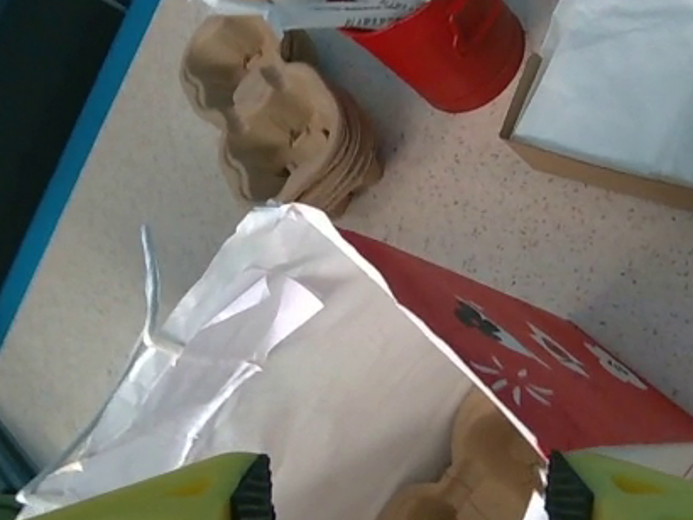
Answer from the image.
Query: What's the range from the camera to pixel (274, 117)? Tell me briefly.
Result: Around 20.2 inches.
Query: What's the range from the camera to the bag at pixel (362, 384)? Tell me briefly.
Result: Around 12.7 inches.
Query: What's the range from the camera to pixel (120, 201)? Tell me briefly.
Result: Around 29.0 inches.
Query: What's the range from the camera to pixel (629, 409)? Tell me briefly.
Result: Around 9.5 inches.
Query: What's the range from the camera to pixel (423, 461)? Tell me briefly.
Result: Around 15.5 inches.
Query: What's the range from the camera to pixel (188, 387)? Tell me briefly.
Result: Around 9.6 inches.
